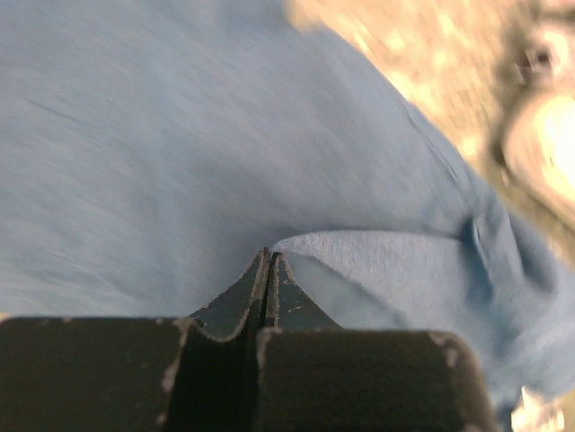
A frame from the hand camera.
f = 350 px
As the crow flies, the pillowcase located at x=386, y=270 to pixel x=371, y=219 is 3.9 centimetres.
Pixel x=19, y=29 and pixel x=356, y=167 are 21.8 centimetres apart.
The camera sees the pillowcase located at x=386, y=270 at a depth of 25.6 centimetres.
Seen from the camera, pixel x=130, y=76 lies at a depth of 21.2 centimetres.
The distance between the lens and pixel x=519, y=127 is 27.7 centimetres.
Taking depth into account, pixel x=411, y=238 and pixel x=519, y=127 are 12.7 centimetres apart.
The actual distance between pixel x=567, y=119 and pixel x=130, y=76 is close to 28.8 centimetres.
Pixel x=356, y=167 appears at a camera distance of 25.5 centimetres.
